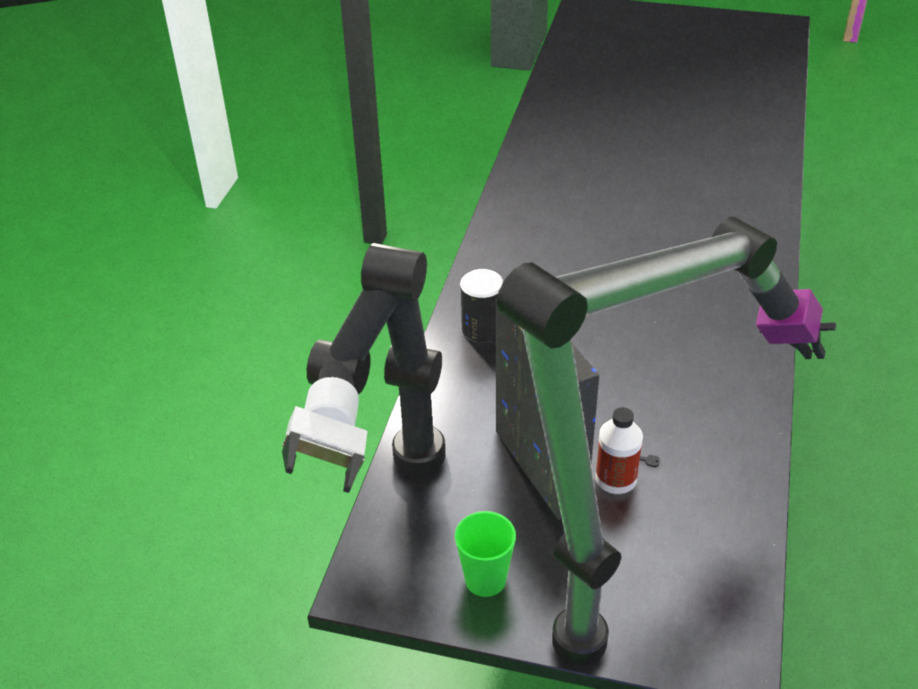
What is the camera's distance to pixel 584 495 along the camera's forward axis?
47.71 inches

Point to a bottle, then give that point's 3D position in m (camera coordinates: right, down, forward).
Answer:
(619, 453), at (0.233, 0.159, 1.610)

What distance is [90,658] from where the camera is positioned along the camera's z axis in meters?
2.205

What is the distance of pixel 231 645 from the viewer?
2.221 m

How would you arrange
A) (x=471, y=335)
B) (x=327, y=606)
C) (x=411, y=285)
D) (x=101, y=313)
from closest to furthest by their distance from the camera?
1. (x=411, y=285)
2. (x=327, y=606)
3. (x=471, y=335)
4. (x=101, y=313)

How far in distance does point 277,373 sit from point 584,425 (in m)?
1.768

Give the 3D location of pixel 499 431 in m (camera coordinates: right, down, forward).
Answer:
(0.065, 0.137, 1.752)

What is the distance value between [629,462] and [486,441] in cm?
24.5

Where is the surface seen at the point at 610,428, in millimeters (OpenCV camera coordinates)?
(221, 122, 1611)

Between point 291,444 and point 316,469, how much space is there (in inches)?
49.68

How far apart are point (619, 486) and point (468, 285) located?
43.8cm

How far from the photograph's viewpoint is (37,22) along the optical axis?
4.277m

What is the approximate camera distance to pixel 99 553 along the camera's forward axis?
7.859 feet

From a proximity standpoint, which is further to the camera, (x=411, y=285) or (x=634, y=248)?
(x=634, y=248)

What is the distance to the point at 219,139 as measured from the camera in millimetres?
3279

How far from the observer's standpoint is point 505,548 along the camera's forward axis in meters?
1.537

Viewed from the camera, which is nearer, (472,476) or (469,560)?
(469,560)

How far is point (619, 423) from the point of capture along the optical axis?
159.3 centimetres
